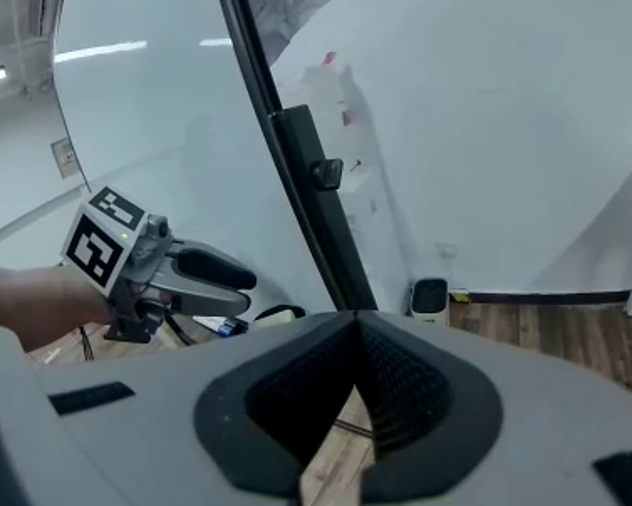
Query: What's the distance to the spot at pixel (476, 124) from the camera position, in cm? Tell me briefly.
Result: Roughly 73.7 cm from the viewpoint.
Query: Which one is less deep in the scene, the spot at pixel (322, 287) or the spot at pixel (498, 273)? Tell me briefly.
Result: The spot at pixel (322, 287).
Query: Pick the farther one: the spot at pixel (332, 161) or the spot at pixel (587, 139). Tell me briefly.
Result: The spot at pixel (587, 139) is further away.
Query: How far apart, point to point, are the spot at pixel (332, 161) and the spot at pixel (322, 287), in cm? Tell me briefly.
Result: approx 14.8 cm
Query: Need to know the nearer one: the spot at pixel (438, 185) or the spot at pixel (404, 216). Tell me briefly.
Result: That's the spot at pixel (438, 185).
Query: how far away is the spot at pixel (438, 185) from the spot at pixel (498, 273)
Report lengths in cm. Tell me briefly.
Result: They're about 55.9 cm apart.
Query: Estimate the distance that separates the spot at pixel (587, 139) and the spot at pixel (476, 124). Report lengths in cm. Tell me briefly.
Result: About 43.4 cm, straight-line.
